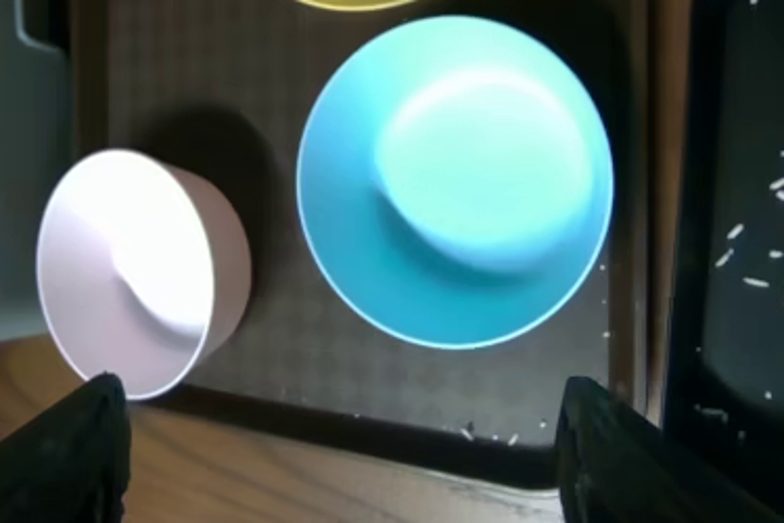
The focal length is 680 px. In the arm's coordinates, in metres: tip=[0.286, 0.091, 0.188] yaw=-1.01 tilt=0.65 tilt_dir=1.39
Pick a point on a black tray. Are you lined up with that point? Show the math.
Black tray: at (226, 53)
Going straight down, the gripper lands at: (558, 288)
Error right in the picture ≈ -0.174 m
Error up in the picture ≈ 0.101 m
Picture right, in the arm's axes = (cos(yaw), sin(yaw)) = (cos(-1.01), sin(-1.01)) = (0.532, -0.847)
Picture up, in the arm's axes = (-sin(yaw), cos(yaw)) = (0.847, 0.532)
Move = error right × picture right + error up × picture up = -0.174 × (0.532, -0.847) + 0.101 × (0.847, 0.532) = (-0.007, 0.201) m
New position = tip + move = (0.286, 0.091) + (-0.007, 0.201) = (0.279, 0.292) m
Distance to move = √((-0.007)² + 0.201²) = 0.201 m
Lined up (within 0.02 m)? 0.201 ≥ 0.02, so no
